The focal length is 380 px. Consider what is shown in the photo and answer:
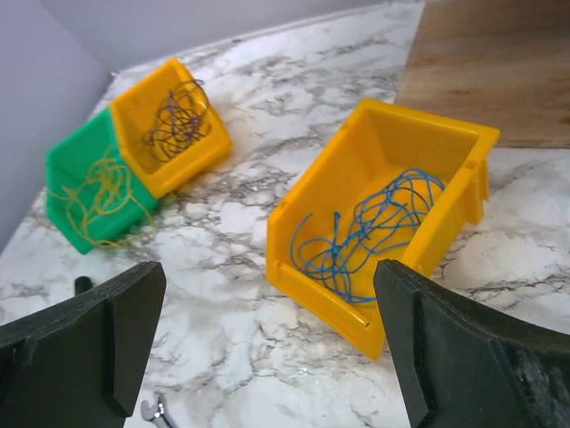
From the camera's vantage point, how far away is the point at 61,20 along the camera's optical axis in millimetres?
755

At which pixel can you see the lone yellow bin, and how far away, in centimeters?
(415,142), 32.0 centimeters

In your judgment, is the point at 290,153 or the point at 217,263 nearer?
the point at 217,263

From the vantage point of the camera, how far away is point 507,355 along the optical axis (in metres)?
0.063

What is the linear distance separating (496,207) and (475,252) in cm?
4.5

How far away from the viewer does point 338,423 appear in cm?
27.8

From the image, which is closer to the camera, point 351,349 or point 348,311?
point 348,311

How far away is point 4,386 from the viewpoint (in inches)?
2.53

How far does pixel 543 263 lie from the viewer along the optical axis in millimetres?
277

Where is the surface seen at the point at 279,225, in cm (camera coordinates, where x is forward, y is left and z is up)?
(30.7, 0.4, -0.9)

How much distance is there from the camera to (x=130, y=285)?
11.6 cm

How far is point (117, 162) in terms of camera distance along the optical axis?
459 millimetres

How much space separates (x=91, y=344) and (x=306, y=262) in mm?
228

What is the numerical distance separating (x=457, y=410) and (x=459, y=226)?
0.818 ft

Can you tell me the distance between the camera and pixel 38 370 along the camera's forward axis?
7.3cm

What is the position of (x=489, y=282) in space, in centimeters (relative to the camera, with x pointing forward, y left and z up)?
(28.6, -15.7, -5.3)

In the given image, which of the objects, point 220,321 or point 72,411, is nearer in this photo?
point 72,411

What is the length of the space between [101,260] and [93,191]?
10.9 cm
